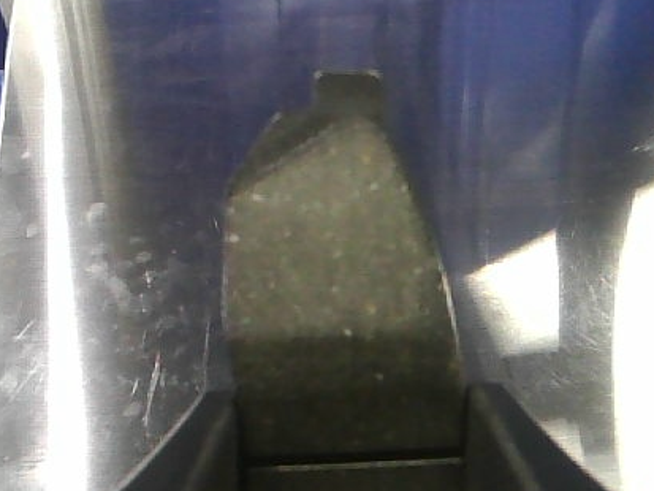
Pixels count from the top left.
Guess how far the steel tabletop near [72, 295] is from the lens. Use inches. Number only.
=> 12.8
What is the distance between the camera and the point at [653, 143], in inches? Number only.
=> 15.8
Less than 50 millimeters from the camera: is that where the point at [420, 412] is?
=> no
